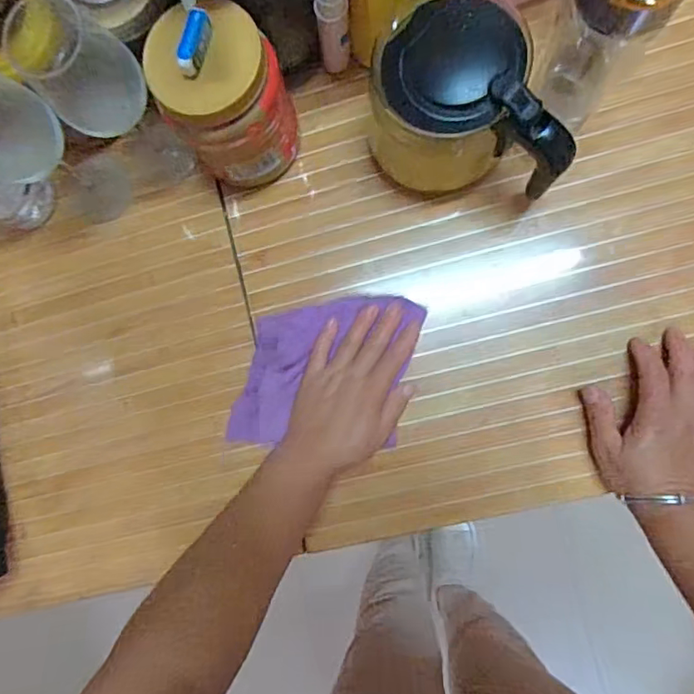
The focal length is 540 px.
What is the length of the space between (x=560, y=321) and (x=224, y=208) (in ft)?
1.123

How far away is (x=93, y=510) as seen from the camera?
0.553 meters

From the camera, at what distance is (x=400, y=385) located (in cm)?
50.7

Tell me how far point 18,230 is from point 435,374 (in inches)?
17.78

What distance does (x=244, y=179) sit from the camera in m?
0.512

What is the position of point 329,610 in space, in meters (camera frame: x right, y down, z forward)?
(-0.046, 0.662, 1.357)

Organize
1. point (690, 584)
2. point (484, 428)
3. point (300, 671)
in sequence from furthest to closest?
1. point (300, 671)
2. point (484, 428)
3. point (690, 584)

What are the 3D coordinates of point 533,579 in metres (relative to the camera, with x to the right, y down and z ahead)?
(0.378, 0.477, 1.134)

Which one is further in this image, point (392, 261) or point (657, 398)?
point (392, 261)

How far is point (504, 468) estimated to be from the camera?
51.9cm

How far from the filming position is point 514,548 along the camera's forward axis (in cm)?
115.9

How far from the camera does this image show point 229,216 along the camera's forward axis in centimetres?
54.3

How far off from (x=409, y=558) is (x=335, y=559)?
313mm

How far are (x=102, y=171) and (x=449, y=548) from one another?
101.7 cm

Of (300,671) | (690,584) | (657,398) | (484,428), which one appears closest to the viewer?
(690,584)

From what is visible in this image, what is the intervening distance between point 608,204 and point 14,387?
615 mm

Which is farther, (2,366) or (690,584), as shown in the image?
(2,366)

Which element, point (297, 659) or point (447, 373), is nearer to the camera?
point (447, 373)

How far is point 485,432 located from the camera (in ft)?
1.712

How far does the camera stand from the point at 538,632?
1107 mm

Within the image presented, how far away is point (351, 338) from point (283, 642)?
1077 millimetres

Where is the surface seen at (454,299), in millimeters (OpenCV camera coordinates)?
(99, -44, 516)

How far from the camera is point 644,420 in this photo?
47.2 centimetres
